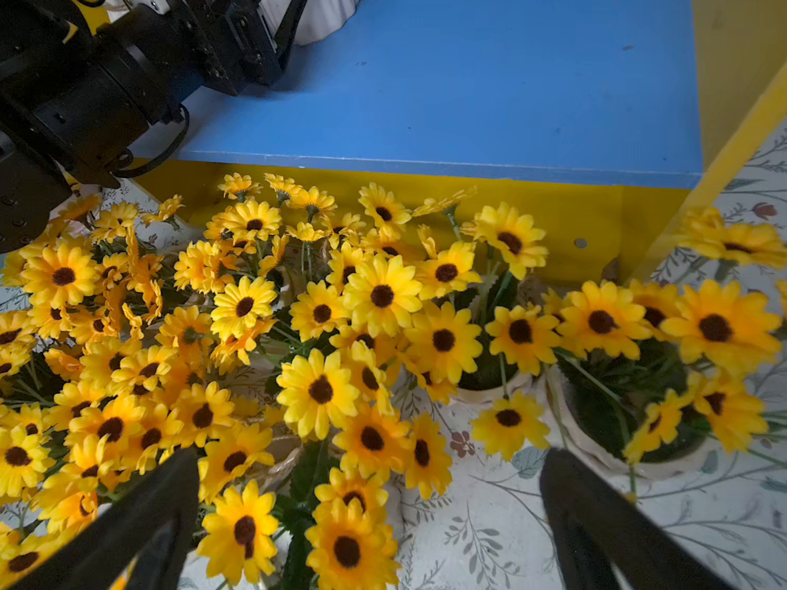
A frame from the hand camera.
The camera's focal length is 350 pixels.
### To blur out the sunflower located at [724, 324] for privacy, which half of the image can stay sharp, right or left?
Left.

### Should the camera swing right or left to bring the sunflower toward the centre of the view?
Right.

